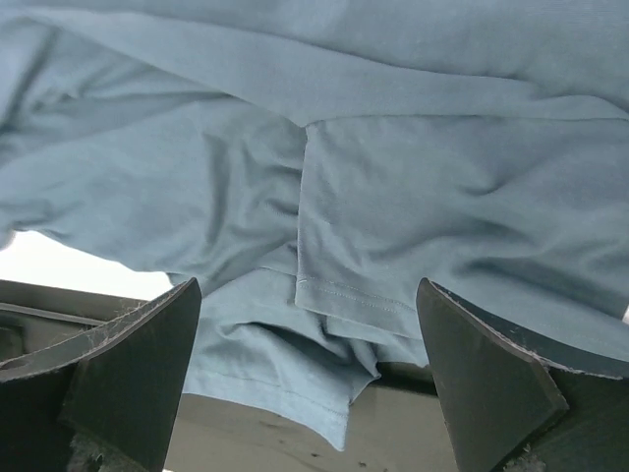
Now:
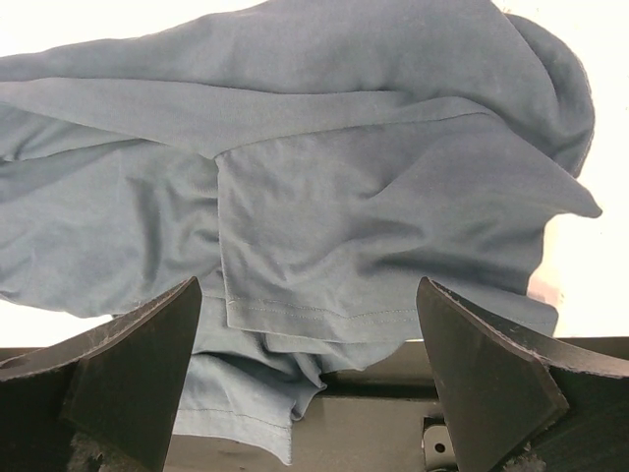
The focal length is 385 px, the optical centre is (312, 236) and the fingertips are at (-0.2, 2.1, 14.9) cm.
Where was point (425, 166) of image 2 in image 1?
[550, 171]
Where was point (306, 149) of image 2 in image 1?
[414, 133]
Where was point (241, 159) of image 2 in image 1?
[336, 132]
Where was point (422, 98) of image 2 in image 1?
[554, 94]
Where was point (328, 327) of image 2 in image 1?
[398, 320]
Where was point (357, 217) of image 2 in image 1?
[455, 213]
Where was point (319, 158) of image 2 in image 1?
[428, 145]
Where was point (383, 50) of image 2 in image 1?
[528, 33]
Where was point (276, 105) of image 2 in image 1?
[388, 79]
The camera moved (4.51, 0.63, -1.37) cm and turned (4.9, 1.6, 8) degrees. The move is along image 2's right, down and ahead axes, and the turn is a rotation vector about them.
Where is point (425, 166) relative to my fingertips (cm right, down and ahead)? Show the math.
In image 1: (550, 171)
Lens distortion: small
Corrected for the turn = (550, 171) rotated by (-4.9, -1.6, -8) degrees = (524, 174)
Parallax in x = 524 - 425 = 99 px
Pixels from centre = 524 - 312 = 212 px
Depth = (focal length · move right - pixels from centre · move ahead) / parallax = (385 · 4.51 - 212 · (-1.37)) / 99 = (1736.35 - (-290.44)) / 99 = 2026.79 / 99 = 20.5 cm
Right of the camera = (x - centre x) · depth / focal length = (425 - 312) · 20.5 / 385 = 6.0 cm
Down from the camera = (y - centre y) · depth / focal length = (166 - 236) · 20.5 / 385 = -3.7 cm
Offset = (right, down, depth) - fingertips = (6.0, -3.7, 20.5) - (-0.2, 2.1, 14.9) = (6.2, -5.8, 5.6) cm
Between the fingers? no
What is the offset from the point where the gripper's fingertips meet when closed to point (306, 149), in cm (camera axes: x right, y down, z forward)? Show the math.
In image 1: (414, 133)
Lens distortion: small
Corrected for the turn = (414, 133) rotated by (-4.9, -1.6, -8) degrees = (388, 156)
Parallax in x = 388 - 306 = 82 px
Pixels from centre = 388 - 312 = 76 px
Depth = (focal length · move right - pixels from centre · move ahead) / parallax = (385 · 4.51 - 76 · (-1.37)) / 82 = (1736.35 - (-104.12)) / 82 = 1840.47 / 82 = 22.4 cm
Right of the camera = (x - centre x) · depth / focal length = (306 - 312) · 22.4 / 385 = -0.3 cm
Down from the camera = (y - centre y) · depth / focal length = (149 - 236) · 22.4 / 385 = -5.1 cm
Offset = (right, down, depth) - fingertips = (-0.3, -5.1, 22.4) - (-0.2, 2.1, 14.9) = (-0.1, -7.2, 7.5) cm
Between the fingers? no
